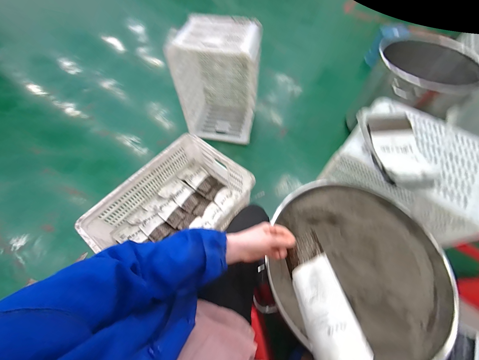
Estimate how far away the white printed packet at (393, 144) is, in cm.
64.5
